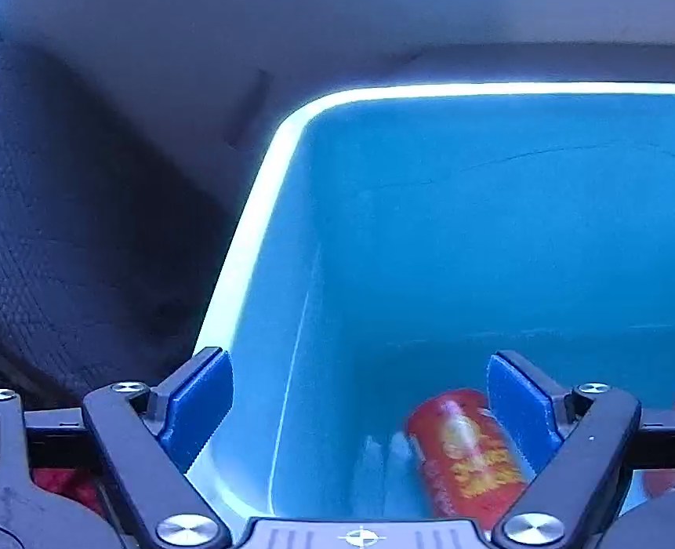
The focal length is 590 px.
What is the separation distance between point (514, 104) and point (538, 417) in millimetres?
178

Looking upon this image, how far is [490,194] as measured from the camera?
27.4 centimetres

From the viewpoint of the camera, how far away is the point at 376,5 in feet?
2.13

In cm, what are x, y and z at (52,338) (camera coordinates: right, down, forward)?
(-32.7, 7.9, 61.9)

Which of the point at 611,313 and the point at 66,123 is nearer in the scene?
the point at 611,313

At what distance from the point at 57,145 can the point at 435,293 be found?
0.60 metres

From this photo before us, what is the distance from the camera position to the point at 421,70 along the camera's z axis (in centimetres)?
67.2

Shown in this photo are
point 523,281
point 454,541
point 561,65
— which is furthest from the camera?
point 561,65

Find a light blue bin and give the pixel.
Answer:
[528, 89]

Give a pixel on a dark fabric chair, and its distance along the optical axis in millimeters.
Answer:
(19, 210), 624 millimeters

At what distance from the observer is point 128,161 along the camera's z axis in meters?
0.80

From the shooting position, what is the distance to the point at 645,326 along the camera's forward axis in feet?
0.96

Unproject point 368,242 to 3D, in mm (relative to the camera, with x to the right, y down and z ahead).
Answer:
(16, -16, 295)

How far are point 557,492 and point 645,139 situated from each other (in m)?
0.24

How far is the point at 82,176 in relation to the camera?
723mm

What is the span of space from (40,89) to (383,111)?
629mm

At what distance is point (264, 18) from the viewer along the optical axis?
2.222 ft

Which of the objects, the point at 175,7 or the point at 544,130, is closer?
the point at 544,130

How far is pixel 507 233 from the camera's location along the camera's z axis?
0.939 ft
